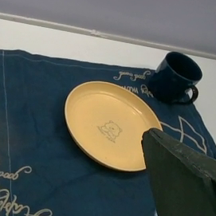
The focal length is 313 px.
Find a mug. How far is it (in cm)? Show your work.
Location: (176, 74)
Opposite edges: (161, 101), (193, 60)
Apparent span = √((193 − 161)² + (101 − 60)²) = 52 px
Physical span ≈ 11.4 cm
Distance = focal length × physical span ÷ apparent span = 313 × 11.4 ÷ 52 = 68.6 cm
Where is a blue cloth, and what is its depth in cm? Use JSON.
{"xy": [43, 143], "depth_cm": 51.1}
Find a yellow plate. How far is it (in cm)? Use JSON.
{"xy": [91, 107], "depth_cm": 59.9}
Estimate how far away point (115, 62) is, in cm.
73.6
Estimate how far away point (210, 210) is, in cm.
8.1
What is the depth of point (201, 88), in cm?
78.9
